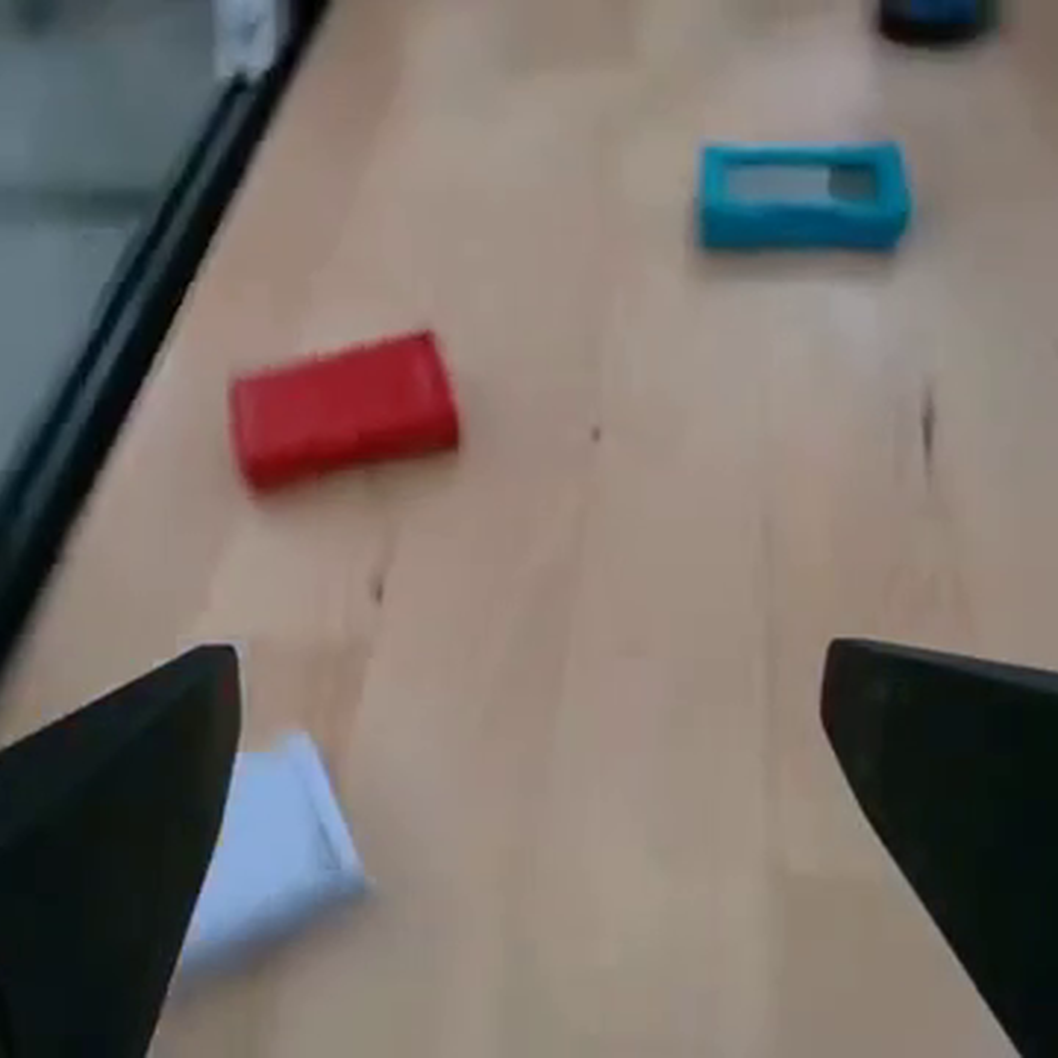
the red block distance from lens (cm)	26.2
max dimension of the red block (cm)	6.0
